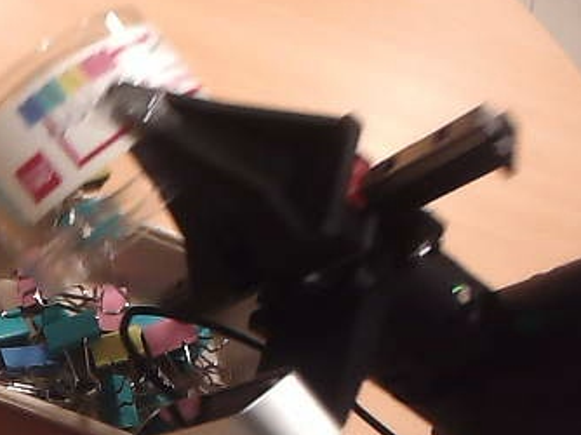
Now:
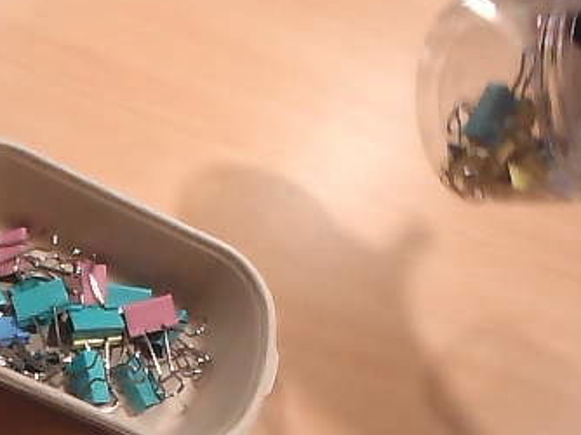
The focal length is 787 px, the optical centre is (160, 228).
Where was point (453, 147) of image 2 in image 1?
moved
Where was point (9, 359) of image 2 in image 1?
[37, 387]
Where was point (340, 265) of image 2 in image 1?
hidden
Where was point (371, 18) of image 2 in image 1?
[377, 24]
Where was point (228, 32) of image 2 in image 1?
[234, 49]
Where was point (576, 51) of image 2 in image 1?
moved
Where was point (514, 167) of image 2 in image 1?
moved
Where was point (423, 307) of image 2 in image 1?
hidden
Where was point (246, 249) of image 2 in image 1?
hidden
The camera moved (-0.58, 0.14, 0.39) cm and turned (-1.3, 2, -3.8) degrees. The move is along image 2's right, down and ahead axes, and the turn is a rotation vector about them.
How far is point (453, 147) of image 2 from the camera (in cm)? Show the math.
Same point in image 1: it moved, so can't triangulate
Depth ≈ 36.3 cm
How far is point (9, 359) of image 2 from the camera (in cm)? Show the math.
Same point in image 1: (37, 387)
Lens distortion: small
Without the rotation = (37, 387) rotated by (1.3, -2, 3.8) degrees = (0, 360)
Shift in x = 0 - 9 = -9 px, too small to triangulate
Depth ≈ 36.5 cm
